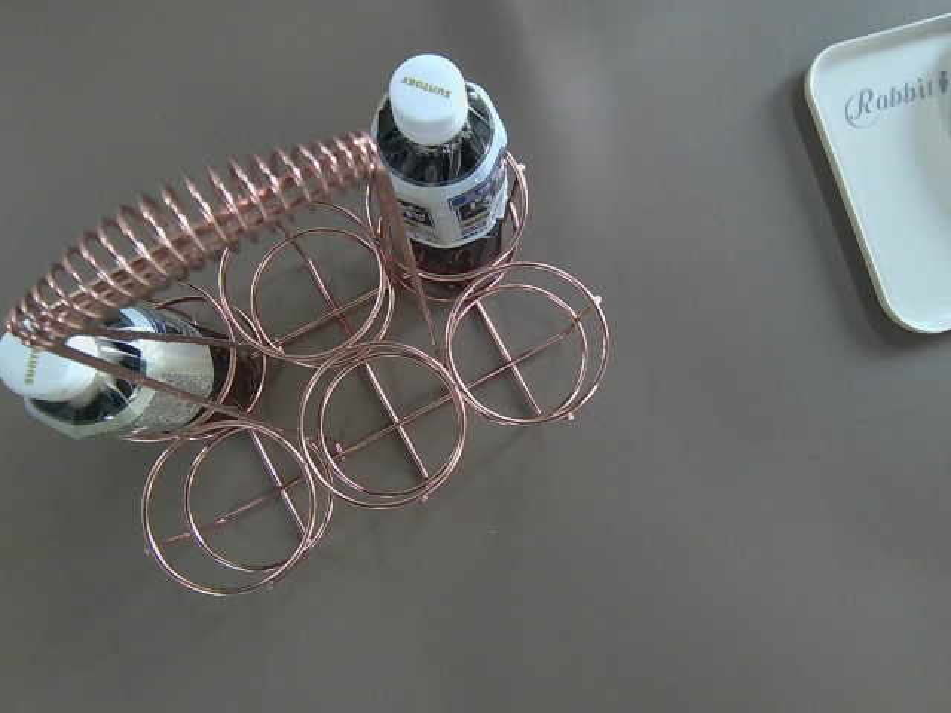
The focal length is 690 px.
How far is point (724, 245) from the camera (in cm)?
49.4
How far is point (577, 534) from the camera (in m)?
0.468
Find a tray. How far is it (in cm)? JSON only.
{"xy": [877, 88], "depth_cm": 51.0}
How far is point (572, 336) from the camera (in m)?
0.483
